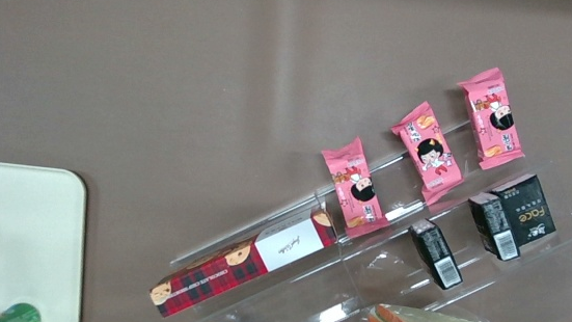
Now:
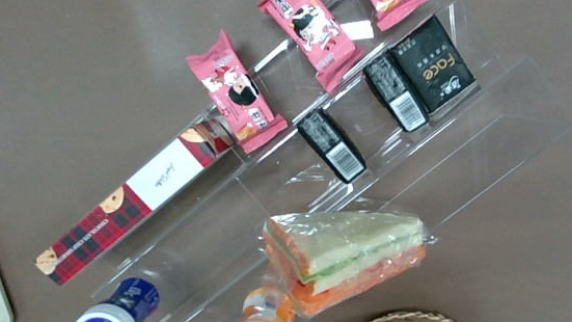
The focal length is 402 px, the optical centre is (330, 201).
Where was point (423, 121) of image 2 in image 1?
[515, 254]
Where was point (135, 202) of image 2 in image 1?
[257, 261]
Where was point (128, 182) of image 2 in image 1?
[256, 243]
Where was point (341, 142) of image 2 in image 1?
[448, 256]
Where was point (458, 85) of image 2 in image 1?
[543, 231]
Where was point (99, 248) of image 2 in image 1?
[210, 293]
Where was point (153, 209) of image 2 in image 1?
[269, 270]
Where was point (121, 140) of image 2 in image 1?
[234, 198]
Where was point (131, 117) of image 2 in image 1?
[249, 181]
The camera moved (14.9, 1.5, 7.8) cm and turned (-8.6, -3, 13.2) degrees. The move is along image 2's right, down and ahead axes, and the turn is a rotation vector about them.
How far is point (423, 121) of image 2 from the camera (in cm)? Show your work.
Match in image 1: (515, 254)
Lens distortion: small
Corrected for the turn = (515, 254) rotated by (8.6, 3, -13.2) degrees = (541, 147)
Disparity in x = 541 − 423 = 118 px
Pixels from centre = 541 − 330 = 211 px
Depth = (focal length × move right − pixels from centre × move ahead) / disparity = (402 × 14.9 − 211 × 7.8) / 118 = (5989.8 − 1645.8) / 118 = 4344 / 118 = 36.8 cm
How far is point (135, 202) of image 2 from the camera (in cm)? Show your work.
Match in image 1: (257, 261)
Lens distortion: small
Corrected for the turn = (257, 261) rotated by (8.6, 3, -13.2) degrees = (288, 213)
Disparity in x = 288 − 135 = 153 px
Pixels from centre = 288 − 330 = -42 px
Depth = (focal length × move right − pixels from centre × move ahead) / disparity = (402 × 14.9 − (-42) × 7.8) / 153 = (5989.8 − (-327.6)) / 153 = 6317.4 / 153 = 41.3 cm
